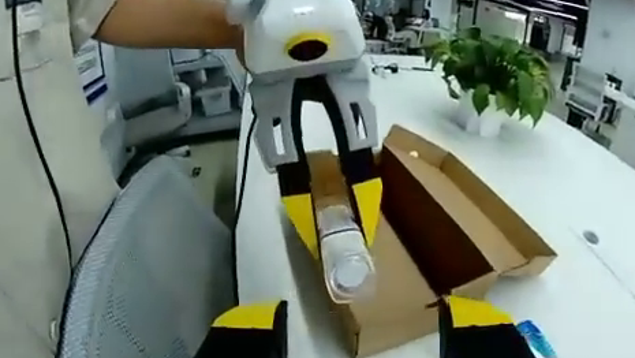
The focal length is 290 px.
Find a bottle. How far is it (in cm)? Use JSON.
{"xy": [347, 261], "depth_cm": 15.1}
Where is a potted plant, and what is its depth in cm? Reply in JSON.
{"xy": [492, 74], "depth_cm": 63.5}
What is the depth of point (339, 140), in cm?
20.3
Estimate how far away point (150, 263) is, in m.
0.235
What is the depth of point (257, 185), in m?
0.515
